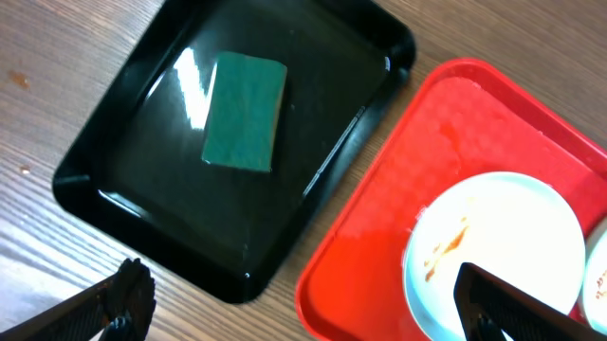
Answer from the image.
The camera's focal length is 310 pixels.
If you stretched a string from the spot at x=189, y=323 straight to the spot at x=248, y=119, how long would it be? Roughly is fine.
20cm
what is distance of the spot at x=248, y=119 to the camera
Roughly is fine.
25cm
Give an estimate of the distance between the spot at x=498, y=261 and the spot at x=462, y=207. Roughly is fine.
7cm
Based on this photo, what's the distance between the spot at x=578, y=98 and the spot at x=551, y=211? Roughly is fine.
12cm
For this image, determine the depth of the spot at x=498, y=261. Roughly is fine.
31cm
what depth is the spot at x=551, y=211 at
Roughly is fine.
30cm
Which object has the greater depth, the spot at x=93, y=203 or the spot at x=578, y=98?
the spot at x=578, y=98
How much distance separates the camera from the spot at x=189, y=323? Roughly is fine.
29cm
